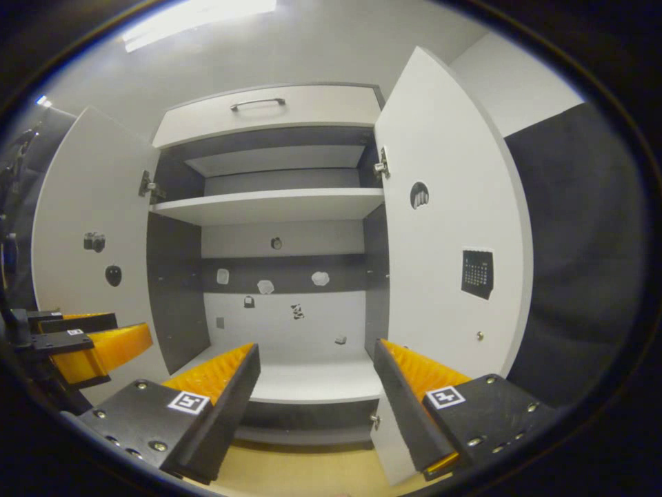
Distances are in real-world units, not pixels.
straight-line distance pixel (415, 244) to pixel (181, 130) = 53.8 centimeters.
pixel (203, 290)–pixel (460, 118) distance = 73.5 centimeters.
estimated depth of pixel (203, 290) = 58.9 centimeters.
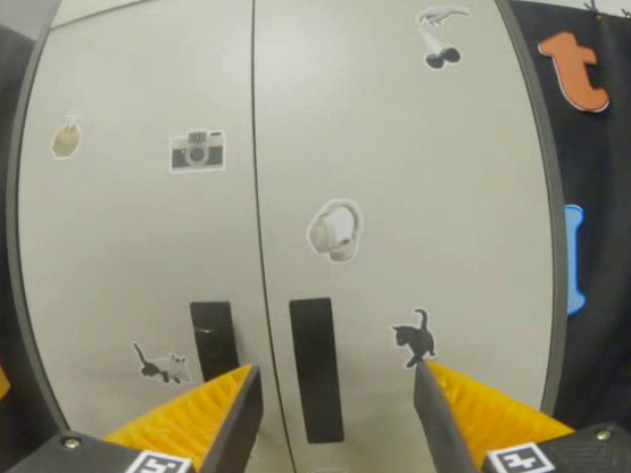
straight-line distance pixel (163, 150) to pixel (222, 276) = 12.6 centimeters.
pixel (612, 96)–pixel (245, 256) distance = 111.8 centimeters.
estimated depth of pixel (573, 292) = 79.5 centimeters.
